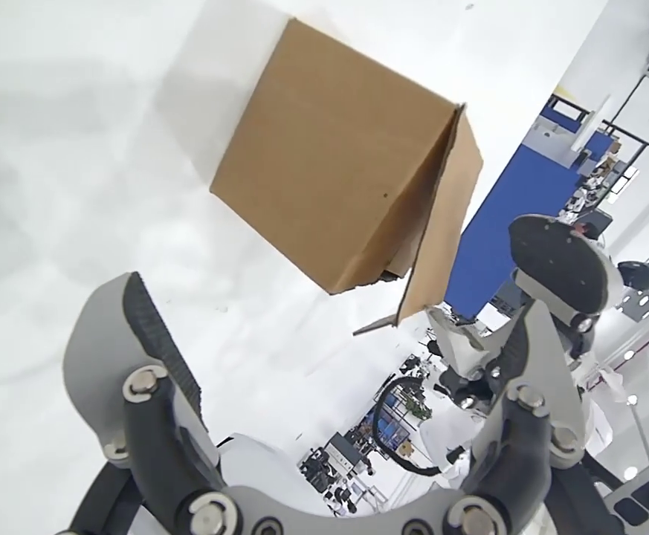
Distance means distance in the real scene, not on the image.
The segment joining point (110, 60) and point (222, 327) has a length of 18.0 cm.
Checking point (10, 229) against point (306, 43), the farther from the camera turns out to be point (306, 43).
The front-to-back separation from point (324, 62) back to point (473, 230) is 107.2 cm.
